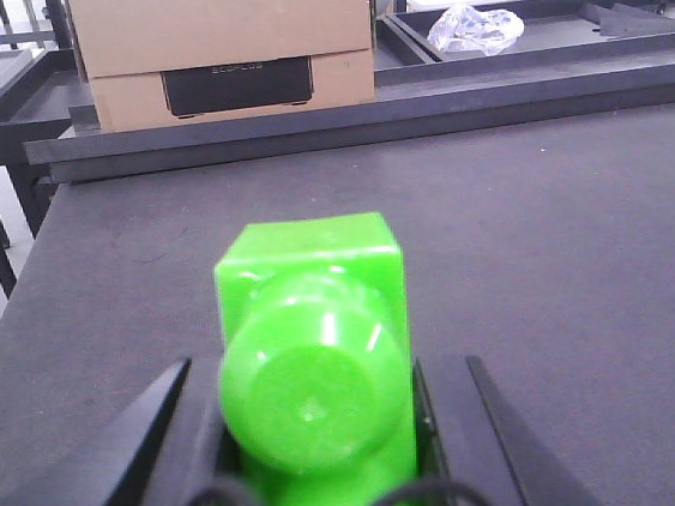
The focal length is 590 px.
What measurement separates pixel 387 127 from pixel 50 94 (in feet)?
3.484

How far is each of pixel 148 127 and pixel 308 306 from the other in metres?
0.997

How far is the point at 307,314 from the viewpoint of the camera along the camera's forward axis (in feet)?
0.290

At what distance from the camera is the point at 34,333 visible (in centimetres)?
69.2

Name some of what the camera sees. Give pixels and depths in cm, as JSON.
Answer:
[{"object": "crumpled plastic bag", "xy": [470, 26], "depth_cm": 188.2}, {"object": "dark woven conveyor", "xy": [548, 230], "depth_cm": 81.0}, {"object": "bright green block", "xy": [314, 327], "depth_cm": 8.6}]

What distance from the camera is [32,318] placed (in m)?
0.716

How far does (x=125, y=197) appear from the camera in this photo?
96.4 cm

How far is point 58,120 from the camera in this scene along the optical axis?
1.300 meters

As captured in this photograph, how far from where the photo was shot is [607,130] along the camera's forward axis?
1.055 m

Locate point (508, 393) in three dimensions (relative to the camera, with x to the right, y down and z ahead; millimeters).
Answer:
(156, 128, 557)

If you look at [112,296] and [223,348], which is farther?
[112,296]

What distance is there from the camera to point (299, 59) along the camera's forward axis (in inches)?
39.44

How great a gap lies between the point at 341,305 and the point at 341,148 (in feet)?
3.281

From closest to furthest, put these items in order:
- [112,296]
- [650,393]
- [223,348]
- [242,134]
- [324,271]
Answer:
1. [324,271]
2. [650,393]
3. [223,348]
4. [112,296]
5. [242,134]

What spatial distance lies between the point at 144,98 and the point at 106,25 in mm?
126

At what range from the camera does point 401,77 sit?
1.289 meters

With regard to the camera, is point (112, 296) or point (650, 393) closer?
point (650, 393)

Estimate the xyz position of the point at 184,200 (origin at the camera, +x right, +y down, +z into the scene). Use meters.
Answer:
(-0.246, -0.084, 0.941)
